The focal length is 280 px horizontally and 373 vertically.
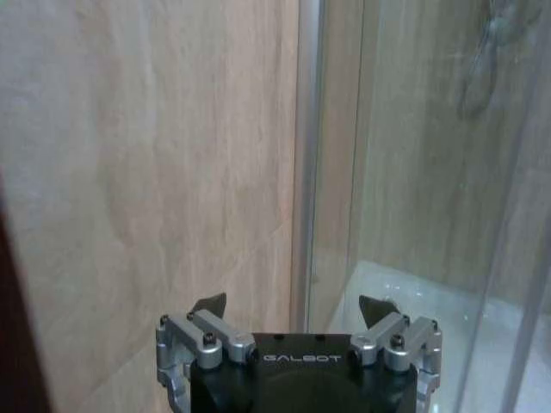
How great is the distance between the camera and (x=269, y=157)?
1.720 ft

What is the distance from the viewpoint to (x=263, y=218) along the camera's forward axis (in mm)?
533

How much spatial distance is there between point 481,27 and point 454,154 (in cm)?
15.8

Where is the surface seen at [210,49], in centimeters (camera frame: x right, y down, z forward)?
(-8.8, -15.5, 36.0)

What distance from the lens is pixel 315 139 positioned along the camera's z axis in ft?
1.970

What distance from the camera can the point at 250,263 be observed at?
0.514 metres

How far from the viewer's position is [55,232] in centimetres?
23.7

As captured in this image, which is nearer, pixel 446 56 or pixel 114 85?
pixel 114 85

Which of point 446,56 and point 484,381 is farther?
point 484,381

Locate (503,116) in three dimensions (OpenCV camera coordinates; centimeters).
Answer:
(37.5, -11.8, 46.7)

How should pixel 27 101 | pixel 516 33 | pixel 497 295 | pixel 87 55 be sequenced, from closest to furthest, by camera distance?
pixel 27 101 → pixel 87 55 → pixel 516 33 → pixel 497 295

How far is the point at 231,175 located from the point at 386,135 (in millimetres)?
319

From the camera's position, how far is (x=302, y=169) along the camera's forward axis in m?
0.619

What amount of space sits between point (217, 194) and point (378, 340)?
315mm

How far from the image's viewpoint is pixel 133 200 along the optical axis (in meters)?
0.295

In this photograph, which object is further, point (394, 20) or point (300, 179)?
point (300, 179)

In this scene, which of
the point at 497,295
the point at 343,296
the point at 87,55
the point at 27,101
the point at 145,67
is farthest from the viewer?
the point at 343,296

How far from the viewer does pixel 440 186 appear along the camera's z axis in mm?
529

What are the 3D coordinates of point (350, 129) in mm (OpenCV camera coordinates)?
(149, -127, 583)

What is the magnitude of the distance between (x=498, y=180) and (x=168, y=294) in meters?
0.551

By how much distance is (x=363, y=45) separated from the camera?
1.778ft

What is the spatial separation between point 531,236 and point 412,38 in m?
0.337

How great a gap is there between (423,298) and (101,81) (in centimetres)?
61.1
